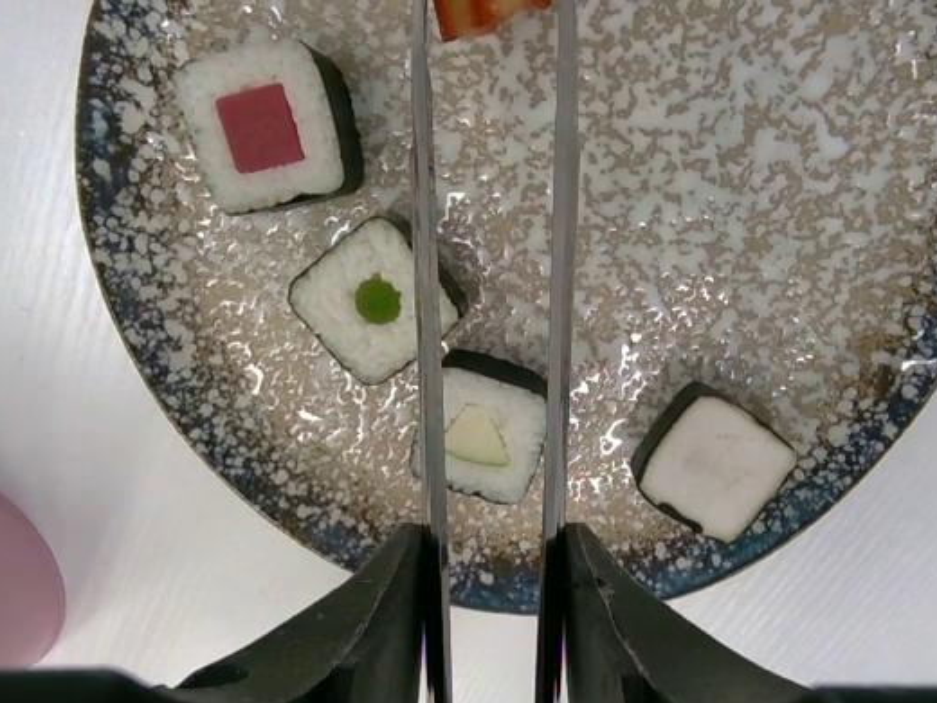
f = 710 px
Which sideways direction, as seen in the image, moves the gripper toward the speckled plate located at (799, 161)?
right

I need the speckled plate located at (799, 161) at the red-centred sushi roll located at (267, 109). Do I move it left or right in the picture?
left

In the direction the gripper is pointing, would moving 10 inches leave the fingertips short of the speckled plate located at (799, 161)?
no

